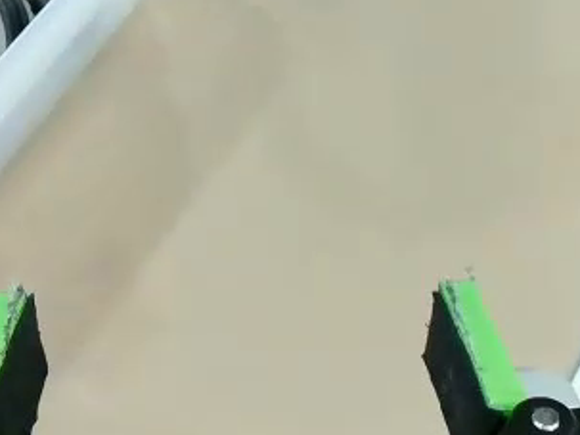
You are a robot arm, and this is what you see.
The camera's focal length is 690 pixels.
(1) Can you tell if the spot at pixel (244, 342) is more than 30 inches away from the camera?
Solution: no
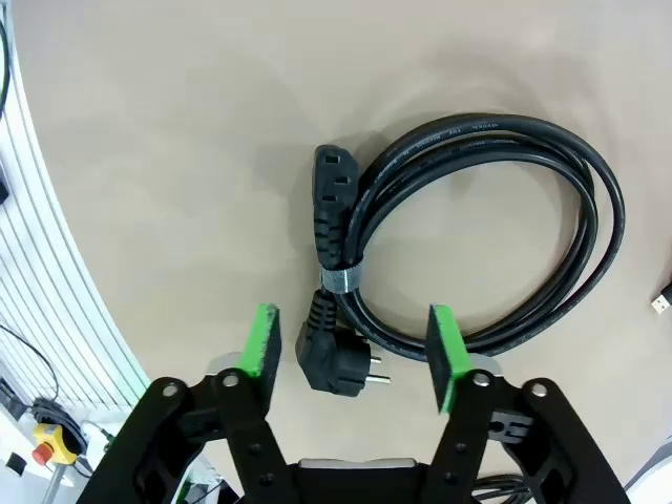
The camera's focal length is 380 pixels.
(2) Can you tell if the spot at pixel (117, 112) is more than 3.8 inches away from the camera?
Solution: yes
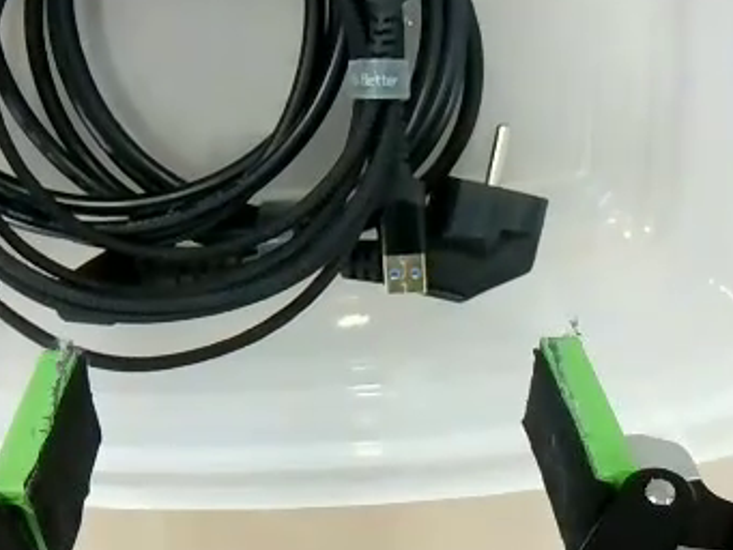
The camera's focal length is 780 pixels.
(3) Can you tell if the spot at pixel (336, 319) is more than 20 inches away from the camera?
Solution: no
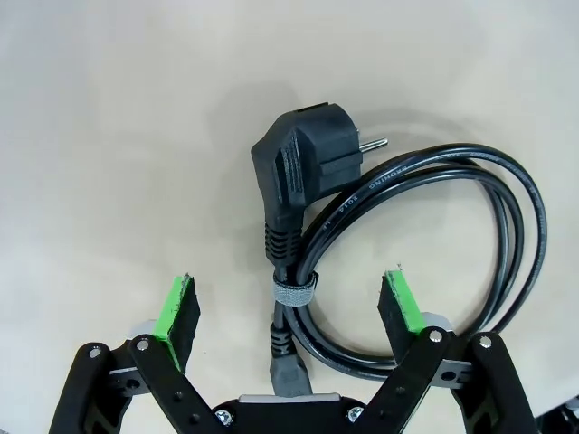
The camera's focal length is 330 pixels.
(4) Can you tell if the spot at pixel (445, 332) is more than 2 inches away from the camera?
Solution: yes
